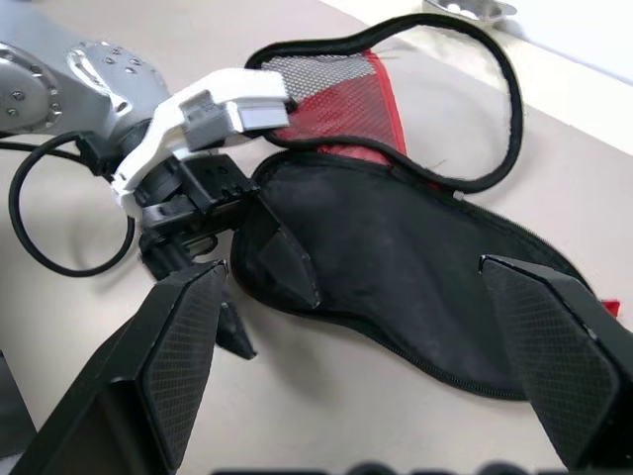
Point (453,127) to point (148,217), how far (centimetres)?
32.5 centimeters

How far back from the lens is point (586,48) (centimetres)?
52.0 centimeters

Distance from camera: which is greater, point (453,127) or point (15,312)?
point (453,127)

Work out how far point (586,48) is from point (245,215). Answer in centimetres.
55.3 centimeters

